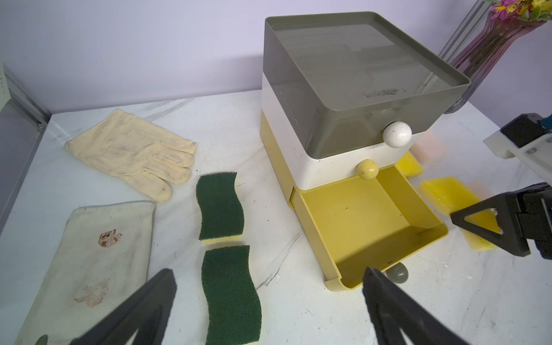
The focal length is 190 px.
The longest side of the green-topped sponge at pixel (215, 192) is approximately 11.4 centimeters.
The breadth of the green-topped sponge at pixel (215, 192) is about 6.7 centimeters.
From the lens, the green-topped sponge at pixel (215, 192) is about 34.1 centimeters away.
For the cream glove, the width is 13.7 centimeters.
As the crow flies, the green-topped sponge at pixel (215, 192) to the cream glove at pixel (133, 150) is 20.5 centimeters.
